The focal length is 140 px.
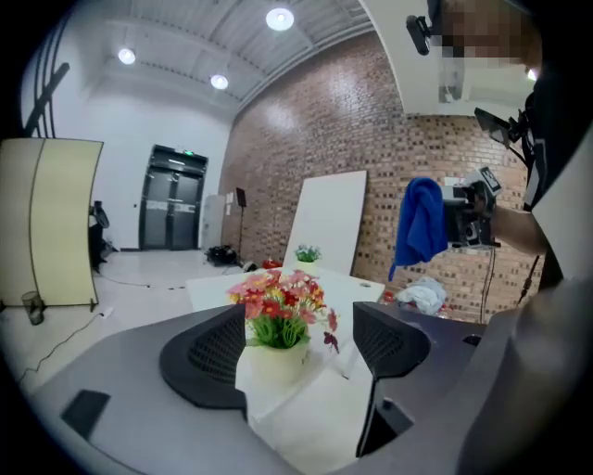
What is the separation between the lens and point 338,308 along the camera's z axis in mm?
484

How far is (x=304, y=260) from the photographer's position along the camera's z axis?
819mm

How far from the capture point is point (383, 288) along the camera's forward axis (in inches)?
26.88

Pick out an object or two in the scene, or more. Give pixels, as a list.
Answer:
- pale flower pot (274, 366)
- brick wall (371, 130)
